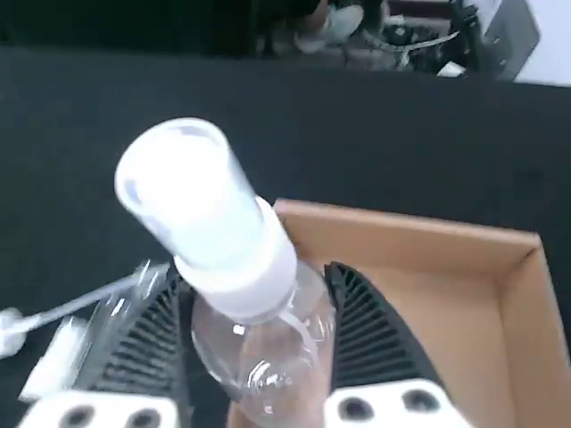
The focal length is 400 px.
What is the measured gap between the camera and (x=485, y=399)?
9.01 inches

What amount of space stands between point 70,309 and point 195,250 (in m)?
0.219

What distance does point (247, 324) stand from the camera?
0.109 metres

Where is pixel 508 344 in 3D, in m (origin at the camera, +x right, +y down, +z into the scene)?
(0.138, 0.082, 0.246)

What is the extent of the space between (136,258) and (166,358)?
0.198 meters

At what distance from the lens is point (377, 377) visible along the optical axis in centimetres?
8.6

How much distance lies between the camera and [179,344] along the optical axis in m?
0.095

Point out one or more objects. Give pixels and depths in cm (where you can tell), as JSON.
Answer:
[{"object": "box", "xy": [428, 295], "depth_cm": 26.2}, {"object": "clear bottle", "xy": [260, 358]}]

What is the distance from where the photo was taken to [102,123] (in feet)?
1.102

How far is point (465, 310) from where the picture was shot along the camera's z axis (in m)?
0.258

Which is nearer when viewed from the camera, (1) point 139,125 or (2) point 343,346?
(2) point 343,346

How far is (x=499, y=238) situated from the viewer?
24.3cm

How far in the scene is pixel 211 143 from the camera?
0.073 metres

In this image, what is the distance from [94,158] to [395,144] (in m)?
0.237

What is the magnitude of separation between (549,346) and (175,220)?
230mm

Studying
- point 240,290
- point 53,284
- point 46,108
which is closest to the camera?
point 240,290

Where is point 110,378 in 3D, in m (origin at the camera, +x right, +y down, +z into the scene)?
(-0.035, 0.035, 0.084)
